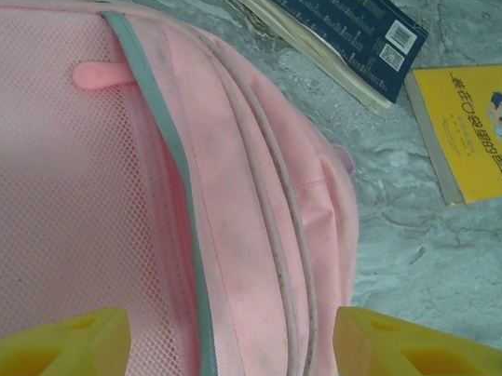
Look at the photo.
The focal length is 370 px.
Input: Say the robot moves its gripper 42 cm forward in the direction it's pointing. Would the fingertips end up past where they'd be level with the dark blue book at (x=333, y=22)? Answer yes or no.
Output: Yes
Input: On screen, must the dark blue book at (x=333, y=22) move down or up to reach the yellow book at (x=473, y=134)?
Output: Down
Input: quick one: does the yellow book at (x=473, y=134) move right or left to get to the dark blue book at (x=333, y=22)?
Output: Left
